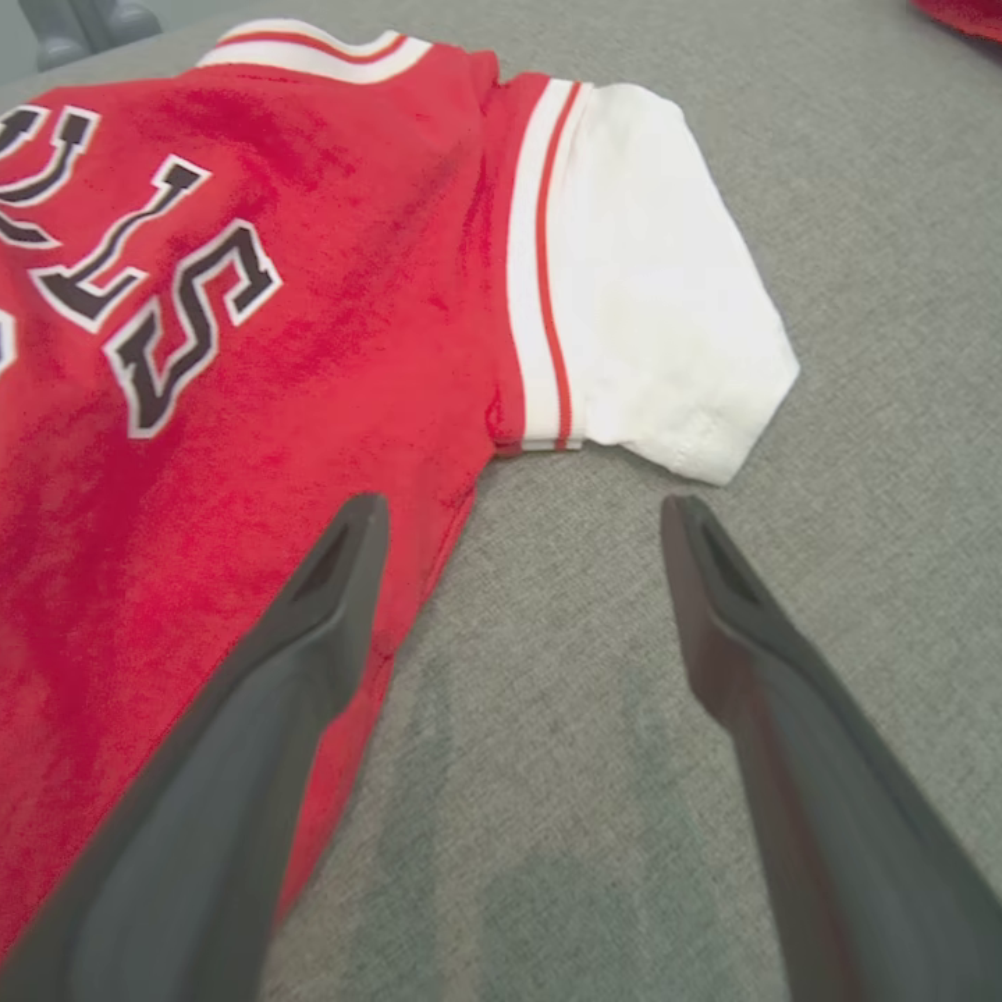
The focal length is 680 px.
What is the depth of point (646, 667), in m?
0.171
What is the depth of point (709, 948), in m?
0.150
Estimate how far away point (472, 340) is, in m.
0.197
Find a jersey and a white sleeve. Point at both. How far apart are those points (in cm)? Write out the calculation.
Jersey: pixel (25, 380), depth ≈ 13.5 cm
White sleeve: pixel (675, 345), depth ≈ 19.7 cm
Offset across the image ≈ 14.8 cm
Depth offset = 19.7 - 13.5 = 6.2 cm
Total distance = sqrt(offset across the image^2 + depth offset^2) = sqrt(14.8^2 + 6.2^2) = 16.0 cm
